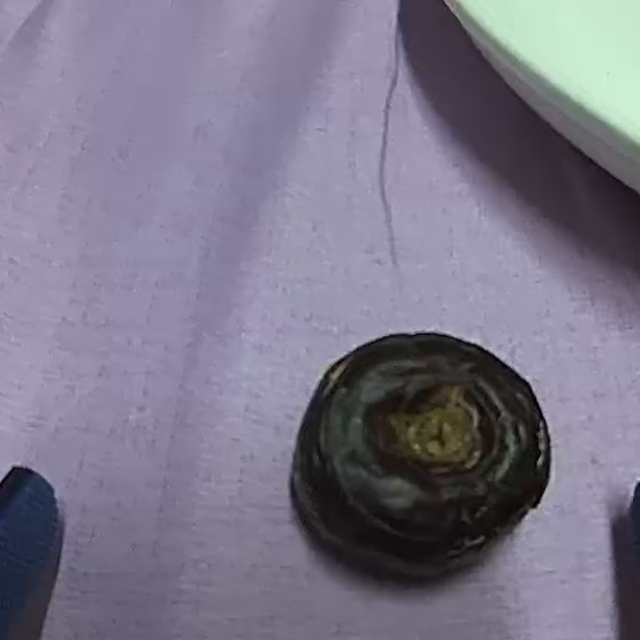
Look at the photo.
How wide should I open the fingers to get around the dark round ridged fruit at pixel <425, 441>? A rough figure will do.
4 cm
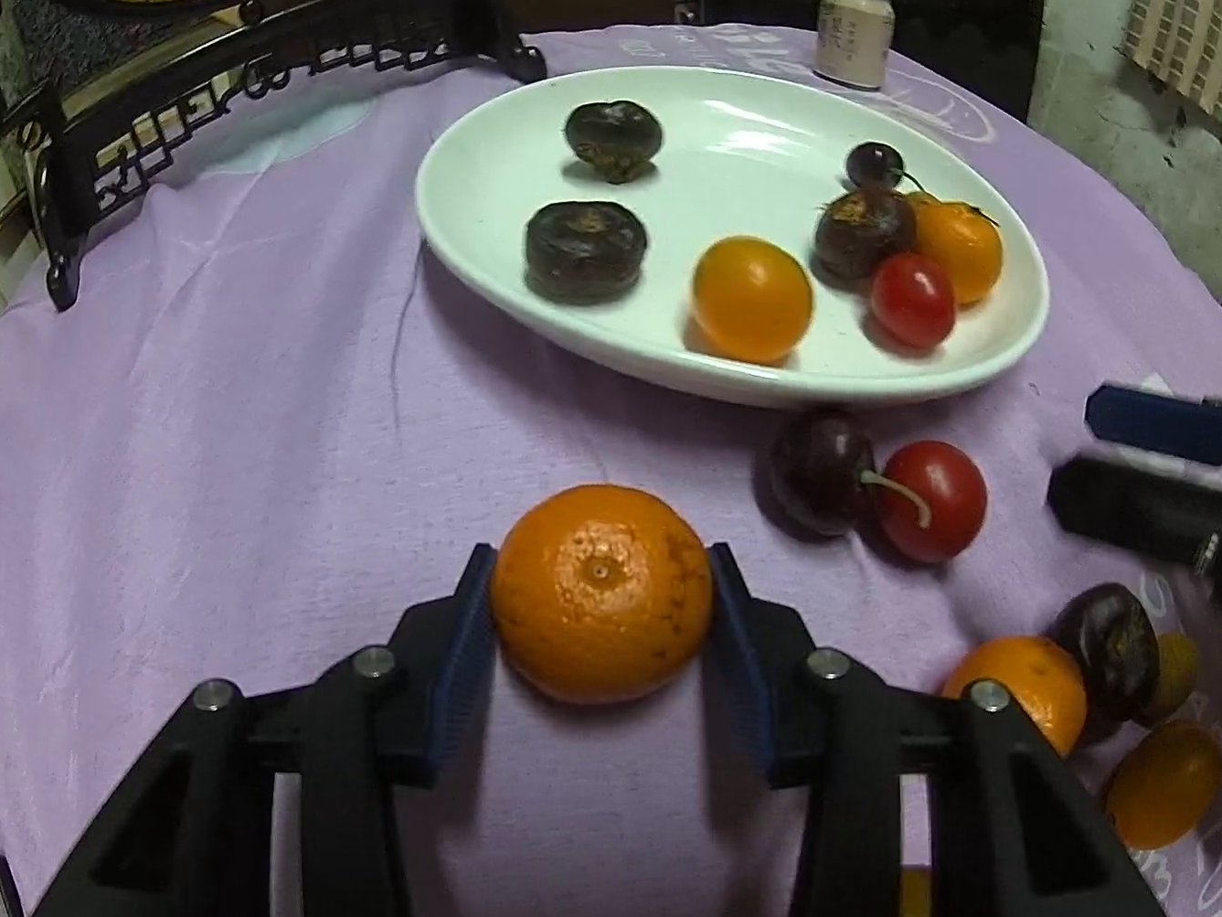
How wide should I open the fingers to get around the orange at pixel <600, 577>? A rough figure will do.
4 cm
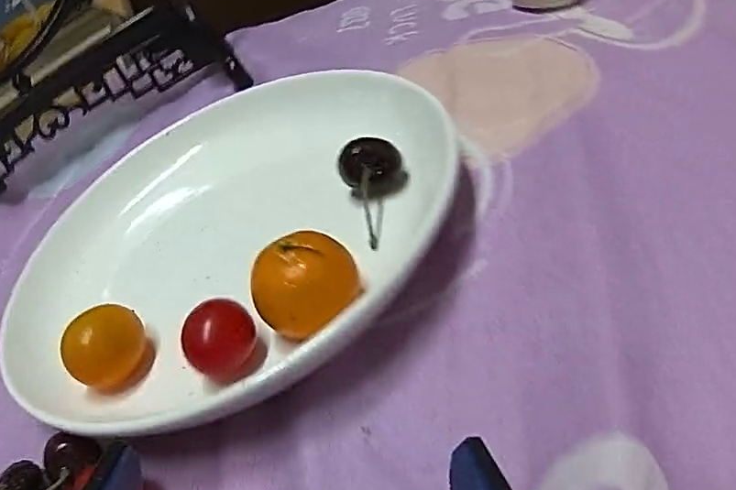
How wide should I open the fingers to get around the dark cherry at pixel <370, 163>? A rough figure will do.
3 cm
